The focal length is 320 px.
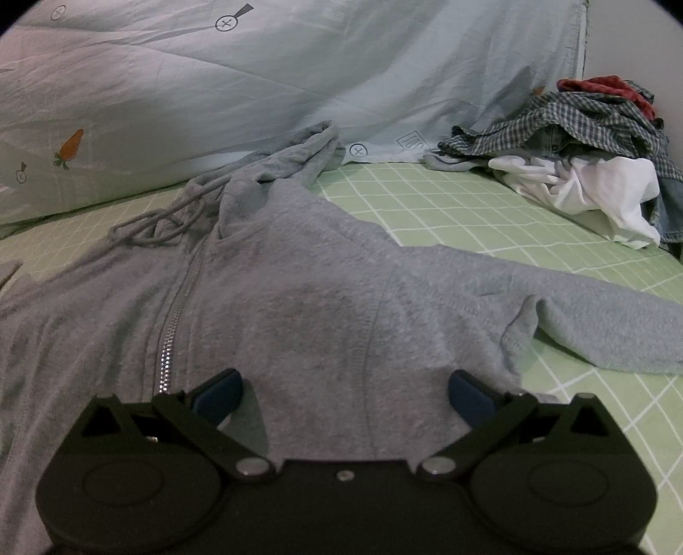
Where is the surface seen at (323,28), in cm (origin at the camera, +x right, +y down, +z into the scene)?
(-3.0, -32.6, 28.5)

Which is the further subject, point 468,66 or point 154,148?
point 468,66

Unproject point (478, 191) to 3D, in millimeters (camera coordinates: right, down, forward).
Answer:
(170, -137, 377)

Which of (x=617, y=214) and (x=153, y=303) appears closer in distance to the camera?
(x=153, y=303)

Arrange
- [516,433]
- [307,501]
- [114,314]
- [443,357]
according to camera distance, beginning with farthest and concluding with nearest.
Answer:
[114,314] → [443,357] → [516,433] → [307,501]

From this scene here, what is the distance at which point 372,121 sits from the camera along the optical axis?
407 millimetres

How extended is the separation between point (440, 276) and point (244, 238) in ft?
0.464

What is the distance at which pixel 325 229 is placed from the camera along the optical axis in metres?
0.217

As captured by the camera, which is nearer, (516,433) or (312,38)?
(516,433)

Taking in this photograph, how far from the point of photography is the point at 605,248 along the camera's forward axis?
11.10 inches

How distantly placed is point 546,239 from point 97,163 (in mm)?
564

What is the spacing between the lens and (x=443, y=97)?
0.412 metres

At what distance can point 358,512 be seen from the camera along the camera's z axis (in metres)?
0.044

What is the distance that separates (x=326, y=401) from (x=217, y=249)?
15.3 centimetres

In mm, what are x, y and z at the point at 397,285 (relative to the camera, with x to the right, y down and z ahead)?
(24, -6, 156)

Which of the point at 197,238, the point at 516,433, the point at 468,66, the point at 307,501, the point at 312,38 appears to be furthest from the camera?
the point at 468,66

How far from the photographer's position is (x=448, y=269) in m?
0.183

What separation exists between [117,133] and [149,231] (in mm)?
192

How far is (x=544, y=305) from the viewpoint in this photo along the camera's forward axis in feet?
0.505

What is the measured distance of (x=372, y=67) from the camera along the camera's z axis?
0.343 metres

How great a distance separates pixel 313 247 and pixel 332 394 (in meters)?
0.109

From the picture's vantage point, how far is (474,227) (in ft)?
0.948

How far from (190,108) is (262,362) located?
352mm
